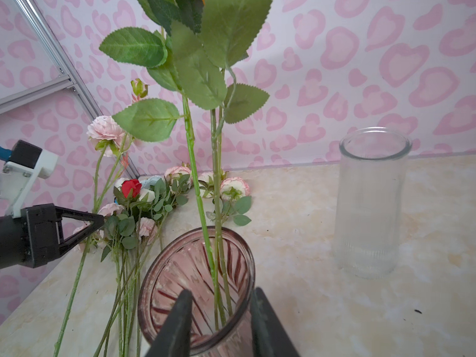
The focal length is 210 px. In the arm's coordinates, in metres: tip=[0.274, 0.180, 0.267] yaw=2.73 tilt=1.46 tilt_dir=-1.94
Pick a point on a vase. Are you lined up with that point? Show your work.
Vase: at (179, 270)
Spot straight below the gripper: below the picture
Error right in the picture ~ -0.059 m
Error up in the picture ~ 0.068 m
Picture right, in the arm's axes = (cos(yaw), sin(yaw)) = (cos(2.73), sin(2.73)) = (-0.916, 0.400)
Picture up, in the arm's axes = (-sin(yaw), cos(yaw)) = (-0.400, -0.916)
Move = error right * picture right + error up * picture up = -0.059 * (-0.916, 0.400) + 0.068 * (-0.400, -0.916) = (0.027, -0.086) m
Goal = tip + move = (0.274, 0.180) + (0.027, -0.086) = (0.301, 0.094) m
Distance to move = sqrt(0.027**2 + (-0.086)**2) = 0.090 m
Lined up (within 0.02 m)? 0.090 >= 0.02, so no
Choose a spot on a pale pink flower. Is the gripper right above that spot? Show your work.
Pale pink flower: at (236, 183)
Spot straight below the gripper: below the picture
Error right in the picture ~ -0.023 m
Error up in the picture ~ 0.387 m
Picture right, in the arm's axes = (cos(yaw), sin(yaw)) = (cos(2.73), sin(2.73)) = (-0.916, 0.400)
Picture up, in the arm's axes = (-sin(yaw), cos(yaw)) = (-0.400, -0.916)
Move = error right * picture right + error up * picture up = -0.023 * (-0.916, 0.400) + 0.387 * (-0.400, -0.916) = (-0.134, -0.364) m
Goal = tip + move = (0.274, 0.180) + (-0.134, -0.364) = (0.140, -0.184) m
Distance to move = sqrt((-0.134)**2 + (-0.364)**2) = 0.388 m
Lined up (within 0.02 m)? 0.388 >= 0.02, so no
